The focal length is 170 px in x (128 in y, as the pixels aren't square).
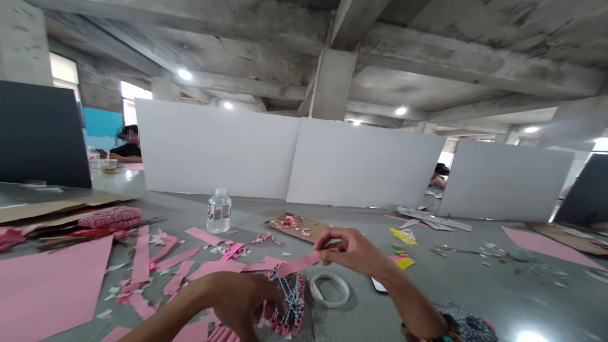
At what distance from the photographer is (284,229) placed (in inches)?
26.57

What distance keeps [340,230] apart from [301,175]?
662 mm

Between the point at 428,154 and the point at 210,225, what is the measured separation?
3.854 ft

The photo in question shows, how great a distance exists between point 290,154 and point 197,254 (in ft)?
2.092

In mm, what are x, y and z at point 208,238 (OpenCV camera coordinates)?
(-315, 298, 575)

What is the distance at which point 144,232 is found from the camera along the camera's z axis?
0.591 meters

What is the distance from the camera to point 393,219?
93.2cm

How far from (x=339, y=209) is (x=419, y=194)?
1.816 feet

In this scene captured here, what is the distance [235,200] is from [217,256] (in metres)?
0.531

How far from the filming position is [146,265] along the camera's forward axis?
0.436 metres

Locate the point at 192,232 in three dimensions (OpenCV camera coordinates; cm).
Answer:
(-38.8, 28.5, 60.5)

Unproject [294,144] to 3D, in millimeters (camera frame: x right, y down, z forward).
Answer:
(-48, -176, 885)

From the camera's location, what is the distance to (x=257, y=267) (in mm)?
457

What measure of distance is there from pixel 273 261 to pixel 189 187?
81.2 cm

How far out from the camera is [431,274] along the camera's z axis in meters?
0.524

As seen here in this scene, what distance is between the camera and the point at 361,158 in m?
0.947

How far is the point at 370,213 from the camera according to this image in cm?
98.3

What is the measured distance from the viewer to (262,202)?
983mm
